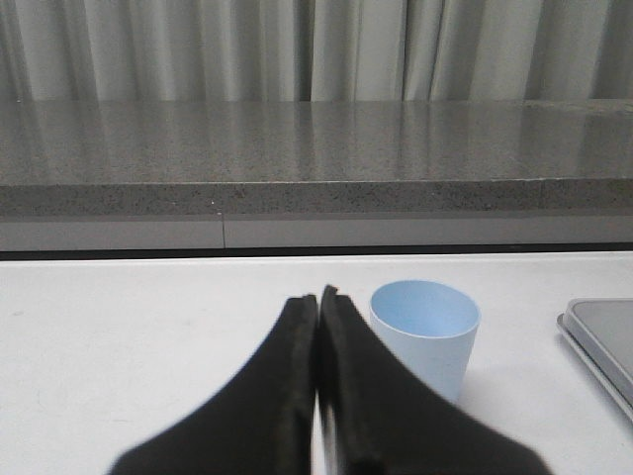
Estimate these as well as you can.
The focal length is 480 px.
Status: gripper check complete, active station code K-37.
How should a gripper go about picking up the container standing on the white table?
Grip it gently around its sides and keep it upright, in case it's flimsy or has something in it.
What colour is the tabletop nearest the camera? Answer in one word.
White
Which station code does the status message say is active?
The active station code is K-37.
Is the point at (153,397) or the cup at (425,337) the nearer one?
cup at (425,337)
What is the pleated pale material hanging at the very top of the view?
It looks like a curtain.
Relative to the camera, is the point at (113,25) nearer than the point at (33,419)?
no
